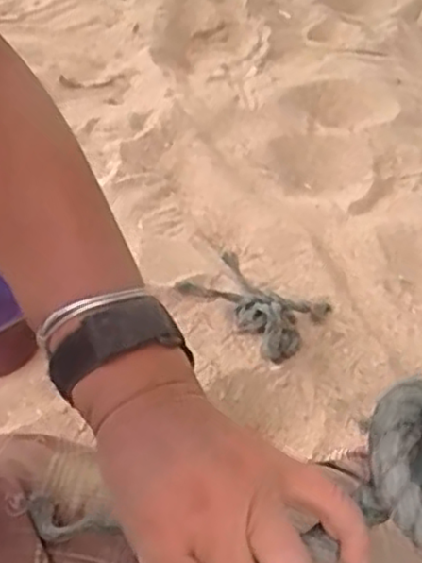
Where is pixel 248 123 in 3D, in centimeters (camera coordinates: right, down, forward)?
(6.2, -25.5, 112.1)

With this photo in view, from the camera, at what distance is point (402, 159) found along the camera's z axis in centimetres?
104.0

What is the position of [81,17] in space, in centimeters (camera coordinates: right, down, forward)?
(-24.6, -50.6, 136.5)

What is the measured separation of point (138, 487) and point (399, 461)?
110mm

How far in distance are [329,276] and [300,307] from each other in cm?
7.9

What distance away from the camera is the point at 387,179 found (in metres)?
1.023

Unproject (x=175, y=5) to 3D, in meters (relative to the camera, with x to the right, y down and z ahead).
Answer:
(-0.071, -0.556, 1.421)

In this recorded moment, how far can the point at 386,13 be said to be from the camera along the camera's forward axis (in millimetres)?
1378

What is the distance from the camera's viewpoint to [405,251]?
0.926 meters

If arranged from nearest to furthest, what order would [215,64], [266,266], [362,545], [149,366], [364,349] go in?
1. [362,545]
2. [149,366]
3. [364,349]
4. [266,266]
5. [215,64]

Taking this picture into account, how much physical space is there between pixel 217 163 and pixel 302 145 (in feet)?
0.453

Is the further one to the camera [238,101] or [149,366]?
[238,101]

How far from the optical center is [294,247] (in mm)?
954

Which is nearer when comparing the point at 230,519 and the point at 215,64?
the point at 230,519

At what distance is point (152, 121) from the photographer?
1126 millimetres

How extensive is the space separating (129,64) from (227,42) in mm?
207

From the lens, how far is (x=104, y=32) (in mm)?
1322

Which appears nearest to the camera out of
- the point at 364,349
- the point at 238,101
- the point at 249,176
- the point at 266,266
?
the point at 364,349

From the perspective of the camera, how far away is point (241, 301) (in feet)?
2.860

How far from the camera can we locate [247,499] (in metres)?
0.269

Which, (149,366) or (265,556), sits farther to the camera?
(149,366)

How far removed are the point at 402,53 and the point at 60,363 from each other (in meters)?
1.142

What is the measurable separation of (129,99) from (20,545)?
3.148ft
